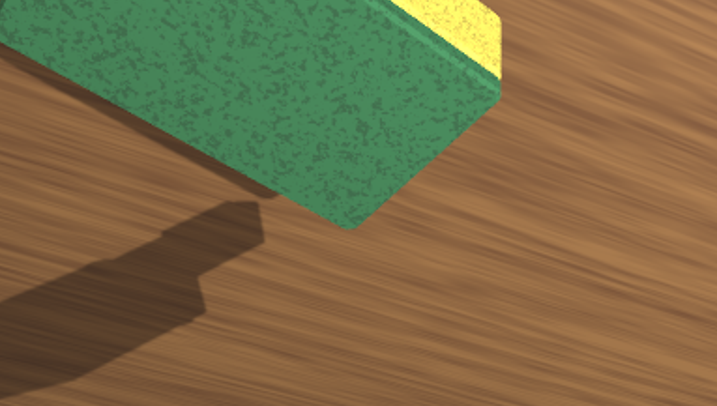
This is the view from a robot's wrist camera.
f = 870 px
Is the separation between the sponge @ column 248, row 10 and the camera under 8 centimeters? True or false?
false
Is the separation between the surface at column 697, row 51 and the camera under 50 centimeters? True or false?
true
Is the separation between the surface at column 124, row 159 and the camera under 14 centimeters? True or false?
false
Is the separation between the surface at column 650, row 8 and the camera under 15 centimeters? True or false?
false
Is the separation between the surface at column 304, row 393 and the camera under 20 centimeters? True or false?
false
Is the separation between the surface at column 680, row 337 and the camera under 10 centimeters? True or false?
false
